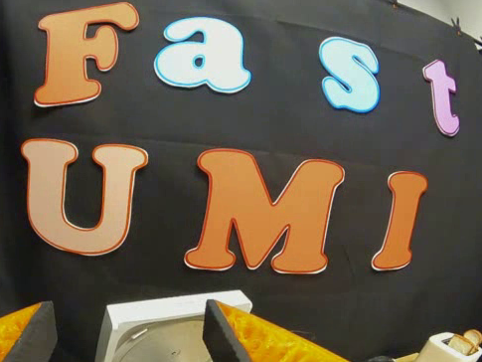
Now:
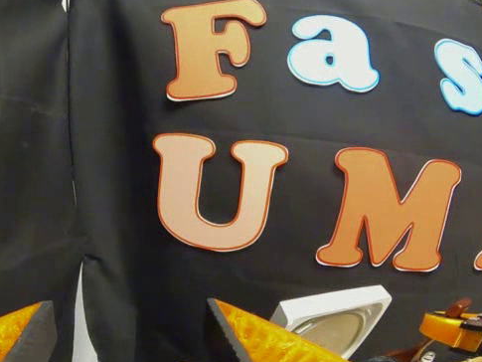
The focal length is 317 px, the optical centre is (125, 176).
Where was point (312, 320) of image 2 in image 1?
[147, 326]
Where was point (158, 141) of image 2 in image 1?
[25, 147]
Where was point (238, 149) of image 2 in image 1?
[98, 153]
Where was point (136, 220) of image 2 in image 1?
[14, 225]
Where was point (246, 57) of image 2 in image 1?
[113, 61]
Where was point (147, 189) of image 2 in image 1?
[19, 194]
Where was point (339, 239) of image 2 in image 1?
[207, 242]
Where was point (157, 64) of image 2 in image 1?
[29, 70]
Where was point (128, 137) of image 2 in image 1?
[3, 143]
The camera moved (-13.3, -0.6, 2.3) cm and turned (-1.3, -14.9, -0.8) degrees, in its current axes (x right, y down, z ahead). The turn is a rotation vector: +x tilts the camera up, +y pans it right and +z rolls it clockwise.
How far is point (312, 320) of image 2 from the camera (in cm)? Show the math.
Same point in image 1: (147, 326)
Lens distortion: too large to triangulate
Depth by eye: about 33.8 cm
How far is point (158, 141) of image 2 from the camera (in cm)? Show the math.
Same point in image 1: (25, 147)
Lens distortion: too large to triangulate
Depth by eye: about 82.2 cm
